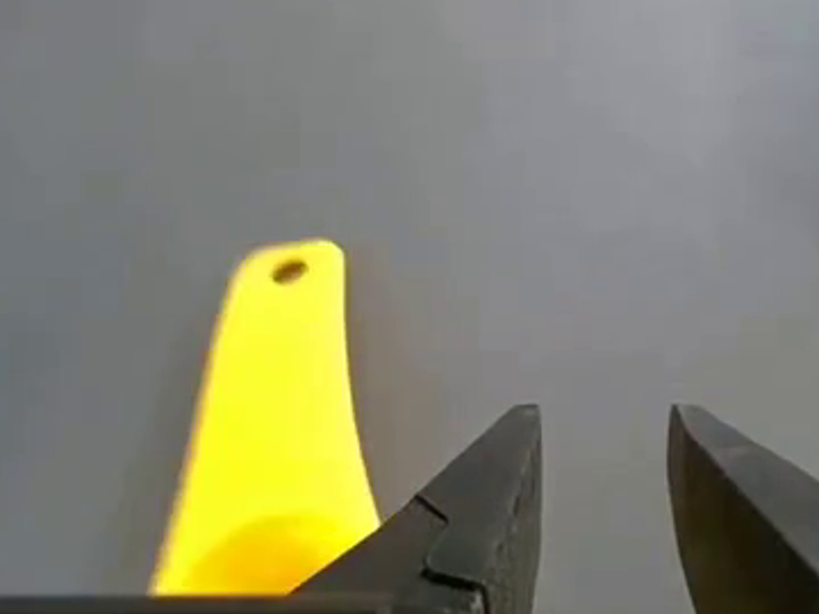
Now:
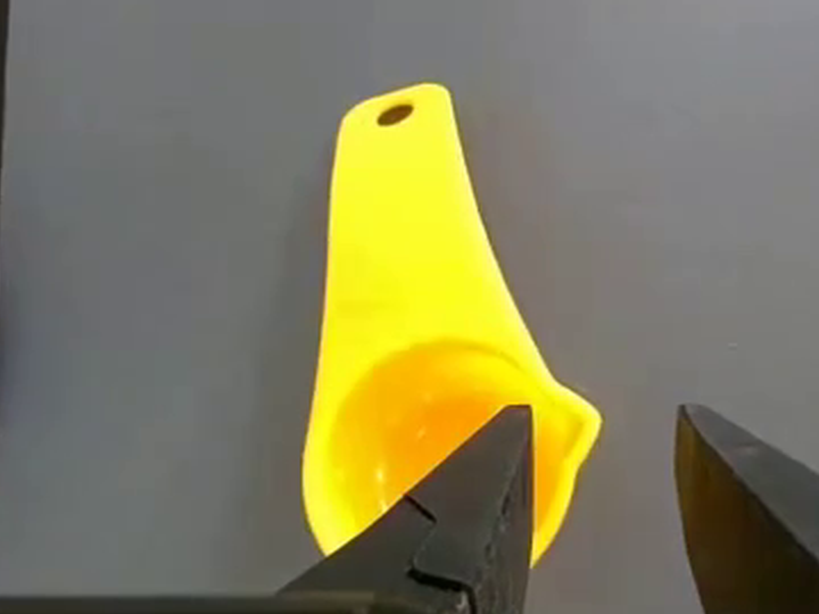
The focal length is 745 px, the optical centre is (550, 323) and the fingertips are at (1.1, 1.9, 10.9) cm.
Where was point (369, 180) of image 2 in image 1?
[256, 337]
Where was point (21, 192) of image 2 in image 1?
out of view
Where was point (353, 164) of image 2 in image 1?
[243, 320]
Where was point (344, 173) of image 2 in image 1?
[233, 328]
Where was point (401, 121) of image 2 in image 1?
[294, 281]
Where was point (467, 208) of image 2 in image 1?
[340, 377]
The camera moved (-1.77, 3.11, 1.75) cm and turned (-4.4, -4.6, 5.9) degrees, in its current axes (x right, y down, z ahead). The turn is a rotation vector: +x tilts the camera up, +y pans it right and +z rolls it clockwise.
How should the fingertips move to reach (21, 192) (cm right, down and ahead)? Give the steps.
Same point in image 1: out of view, so can't triangulate
Depth by eye ~ 21.1 cm
Right of the camera ~ -15.2 cm
Down from the camera ~ -3.8 cm
Offset = (right, down, depth) - fingertips = (-15.2, -3.8, 21.1) - (1.1, 1.9, 10.9) = (-16.3, -5.7, 10.2) cm
Would the fingertips close on that exact spot? no
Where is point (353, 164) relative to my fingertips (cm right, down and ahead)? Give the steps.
Same point in image 1: (243, 320)
Lens distortion: small
With the camera's turn undone = (243, 320) rotated by (4.4, 4.6, -5.9) degrees = (309, 291)
Parallax in y = 291 - 164 = 127 px
Pixels from centre = 291 - 323 = -32 px
Depth = (focal length * move down - pixels from centre * move ahead) / parallax = (745 * 3.11 - (-32) * 1.75) / 127 = (2316.95 - (-56)) / 127 = 2372.95 / 127 = 18.7 cm
Right of the camera = (x - centre x) * depth / focal length = (353 - 550) * 18.7 / 745 = -4.9 cm
Down from the camera = (y - centre y) * depth / focal length = (164 - 323) * 18.7 / 745 = -4.0 cm
Offset = (right, down, depth) - fingertips = (-4.9, -4.0, 18.7) - (1.1, 1.9, 10.9) = (-6.0, -5.9, 7.8) cm
Would the fingertips close on that exact spot? no
